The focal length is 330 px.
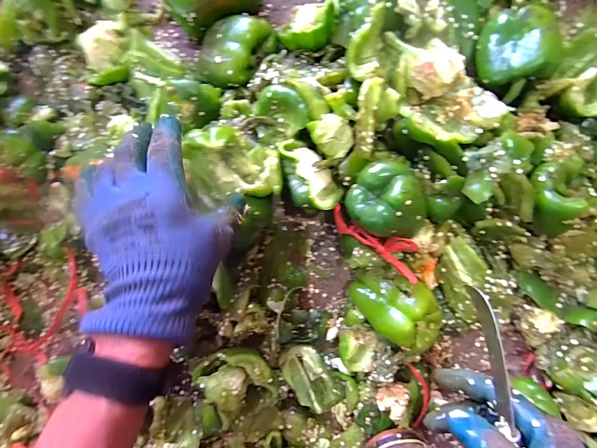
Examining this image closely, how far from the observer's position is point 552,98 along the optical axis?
13.69 inches

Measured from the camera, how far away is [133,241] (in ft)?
0.752

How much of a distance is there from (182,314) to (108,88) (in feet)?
1.082

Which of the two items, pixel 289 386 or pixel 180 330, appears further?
pixel 289 386

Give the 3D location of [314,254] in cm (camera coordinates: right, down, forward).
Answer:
(1.9, 3.6, 39.6)

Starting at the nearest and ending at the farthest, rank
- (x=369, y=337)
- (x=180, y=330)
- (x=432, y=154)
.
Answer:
1. (x=180, y=330)
2. (x=432, y=154)
3. (x=369, y=337)

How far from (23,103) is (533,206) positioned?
23.26 inches

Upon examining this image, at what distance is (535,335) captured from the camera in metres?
0.345

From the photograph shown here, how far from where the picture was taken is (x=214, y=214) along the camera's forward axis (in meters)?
0.265

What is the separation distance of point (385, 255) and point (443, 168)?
0.102 m

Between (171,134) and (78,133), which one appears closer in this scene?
(171,134)

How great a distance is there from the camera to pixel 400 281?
13.29 inches

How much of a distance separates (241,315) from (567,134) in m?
0.385

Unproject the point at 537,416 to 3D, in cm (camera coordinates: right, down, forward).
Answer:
(18.0, 14.5, 25.0)

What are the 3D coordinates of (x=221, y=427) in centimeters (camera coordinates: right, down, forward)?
(-8.8, 23.4, 38.1)

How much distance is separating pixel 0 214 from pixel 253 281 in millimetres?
327

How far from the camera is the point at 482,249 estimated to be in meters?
0.359

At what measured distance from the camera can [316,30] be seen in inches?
13.83

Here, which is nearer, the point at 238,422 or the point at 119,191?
the point at 119,191

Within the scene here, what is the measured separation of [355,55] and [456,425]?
325 millimetres

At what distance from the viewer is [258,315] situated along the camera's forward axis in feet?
1.228

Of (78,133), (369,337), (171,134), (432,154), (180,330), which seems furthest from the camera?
(78,133)

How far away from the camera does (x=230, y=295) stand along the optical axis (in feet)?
1.190
